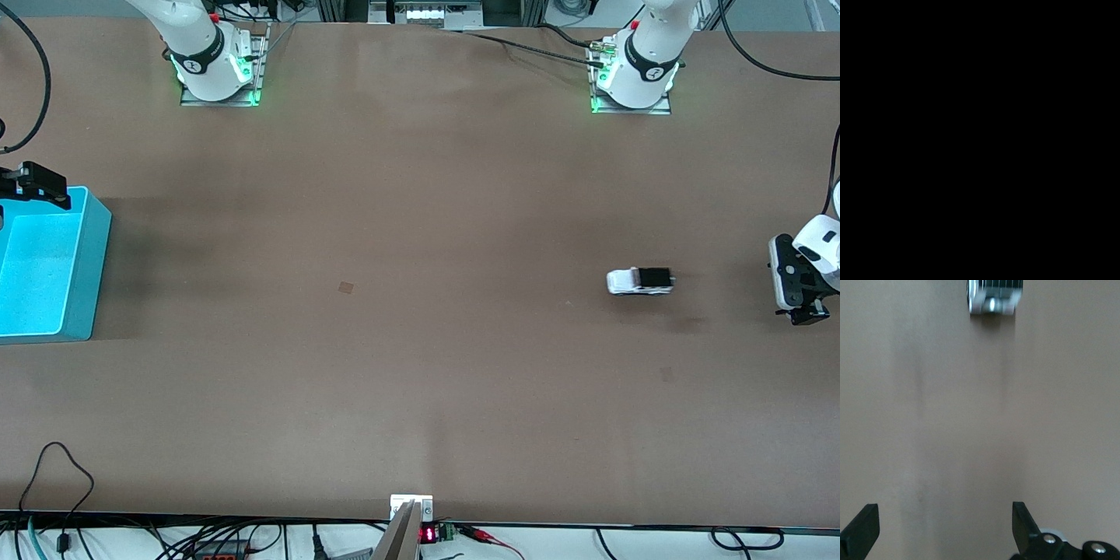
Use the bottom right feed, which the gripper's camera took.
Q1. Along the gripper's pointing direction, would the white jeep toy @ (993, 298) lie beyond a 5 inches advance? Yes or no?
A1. no

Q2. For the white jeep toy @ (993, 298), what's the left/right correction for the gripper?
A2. 1.7 inches to the right

